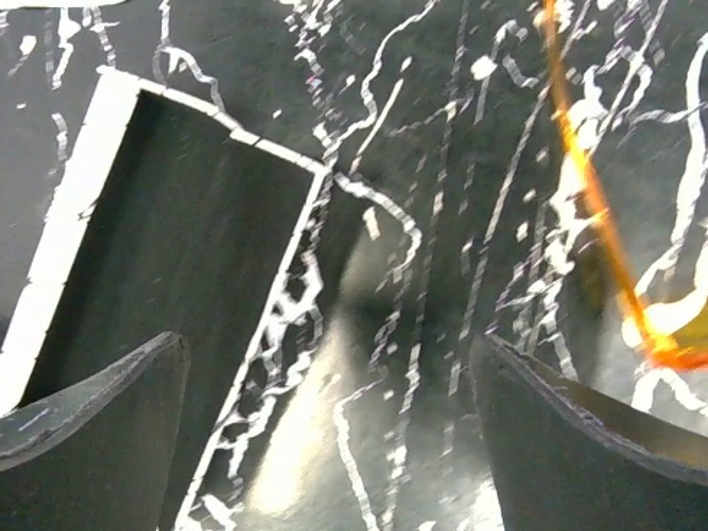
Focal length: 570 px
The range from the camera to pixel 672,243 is 18.3 centimeters.
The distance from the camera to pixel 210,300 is 22.1 centimeters.
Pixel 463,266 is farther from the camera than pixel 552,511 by 11.8 centimeters.
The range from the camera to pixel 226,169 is 21.8 centimeters.
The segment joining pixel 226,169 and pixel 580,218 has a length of 12.9 centimeters.
